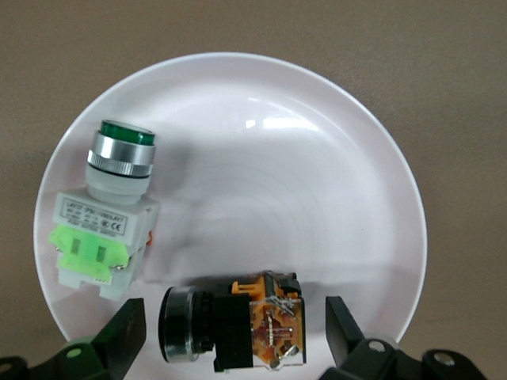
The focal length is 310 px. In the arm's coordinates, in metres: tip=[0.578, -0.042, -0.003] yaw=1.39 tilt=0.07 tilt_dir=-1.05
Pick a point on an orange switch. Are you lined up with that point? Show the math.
Orange switch: pixel (234, 325)
Where the gripper would land: (234, 302)
Gap right in the picture ≈ 0.002 m
Gap up in the picture ≈ 0.001 m
Picture right, in the arm's axes = (cos(yaw), sin(yaw)) = (cos(1.39), sin(1.39)) = (0.180, 0.984)
Picture up, in the arm's axes = (-sin(yaw), cos(yaw)) = (-0.984, 0.180)
Move = gap right × picture right + gap up × picture up = 0.002 × (0.180, 0.984) + 0.001 × (-0.984, 0.180) = (-0.001, 0.002) m
New position = tip + move = (0.578, -0.042) + (-0.001, 0.002) = (0.577, -0.040) m
Length of the move = √((-0.001)² + 0.002²) = 0.002 m
Lined up (within 0.02 m)? 0.002 < 0.02, so yes
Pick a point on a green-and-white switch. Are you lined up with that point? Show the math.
Green-and-white switch: pixel (107, 214)
Where the gripper would land: (234, 302)
Gap right in the picture ≈ -0.051 m
Gap up in the picture ≈ 0.055 m
Picture right, in the arm's axes = (cos(yaw), sin(yaw)) = (cos(1.39), sin(1.39)) = (0.180, 0.984)
Picture up, in the arm's axes = (-sin(yaw), cos(yaw)) = (-0.984, 0.180)
Move = gap right × picture right + gap up × picture up = -0.051 × (0.180, 0.984) + 0.055 × (-0.984, 0.180) = (-0.063, -0.040) m
New position = tip + move = (0.578, -0.042) + (-0.063, -0.040) = (0.515, -0.082) m
Length of the move = √((-0.063)² + (-0.040)²) = 0.075 m
Lined up (within 0.02 m)? 0.075 ≥ 0.02, so no
